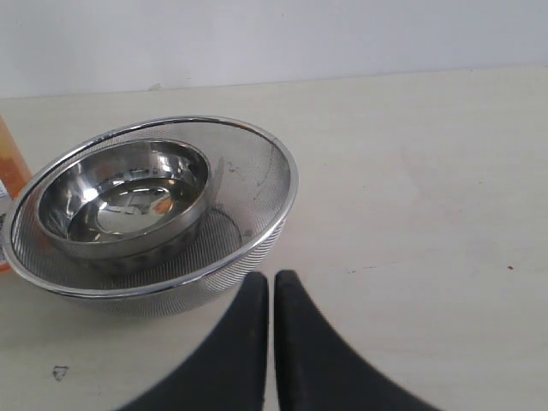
closer to gripper tips (the bottle at pixel x=14, y=170, the strainer at pixel x=253, y=169) = The strainer
